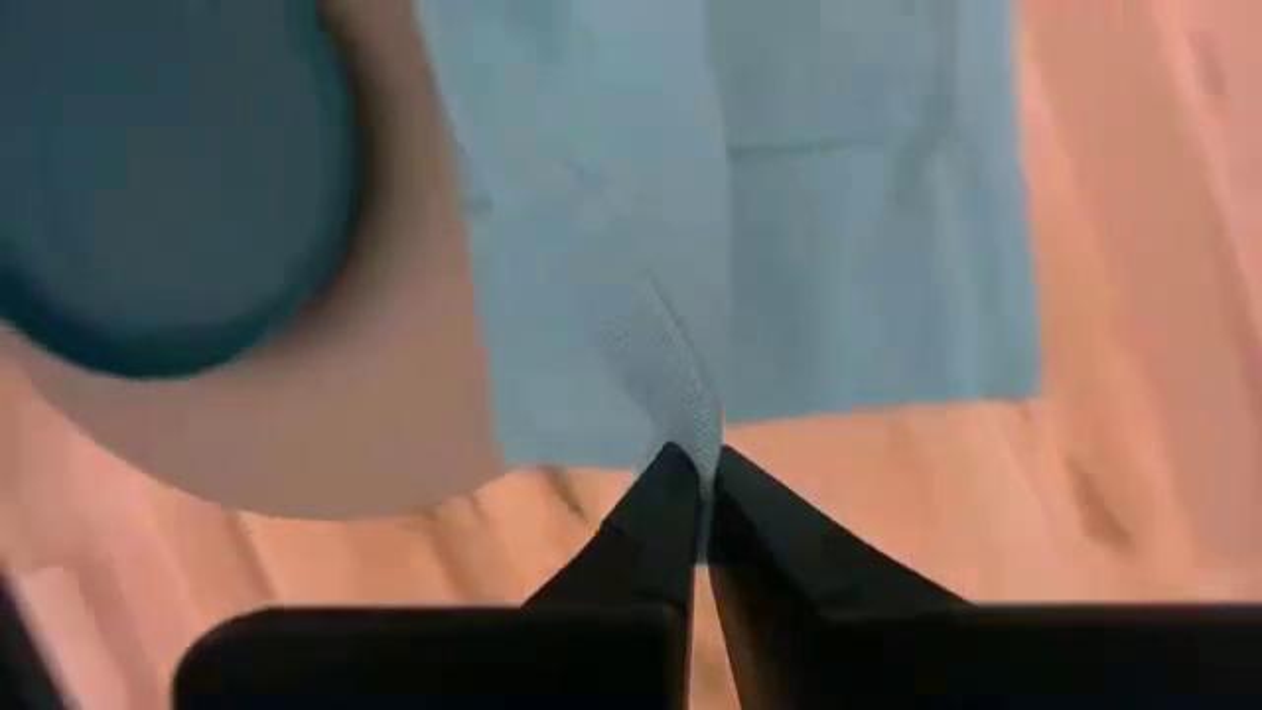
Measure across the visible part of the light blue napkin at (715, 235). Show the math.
Physical size ≈ 22.6 cm
Edge pixels: (472, 235), (1026, 235)
Size in pixels = 1026 - 472 = 554 px
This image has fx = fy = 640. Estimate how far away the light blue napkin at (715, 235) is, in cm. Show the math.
Distance = focal length × physical size / size in pixels = 640 × 22.6 / 554 = 26.1 cm
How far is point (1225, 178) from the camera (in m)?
0.24
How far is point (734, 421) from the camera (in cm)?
27.1
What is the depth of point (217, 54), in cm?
26.8
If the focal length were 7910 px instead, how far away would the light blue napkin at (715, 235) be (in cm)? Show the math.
Distance = focal length × physical size / size in pixels = 7910 × 22.6 / 554 = 322.7 cm
